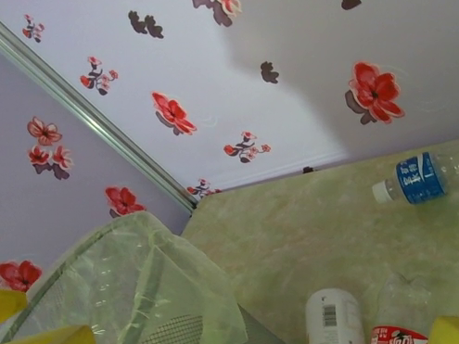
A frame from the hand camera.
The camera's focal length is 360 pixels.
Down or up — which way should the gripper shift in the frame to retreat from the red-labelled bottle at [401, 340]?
up
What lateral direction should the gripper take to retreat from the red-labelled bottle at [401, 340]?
left
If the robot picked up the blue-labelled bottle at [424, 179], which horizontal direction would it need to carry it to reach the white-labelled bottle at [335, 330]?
left
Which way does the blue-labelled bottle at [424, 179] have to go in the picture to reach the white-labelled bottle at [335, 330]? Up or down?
down
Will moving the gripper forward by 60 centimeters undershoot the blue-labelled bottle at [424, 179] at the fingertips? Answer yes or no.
no
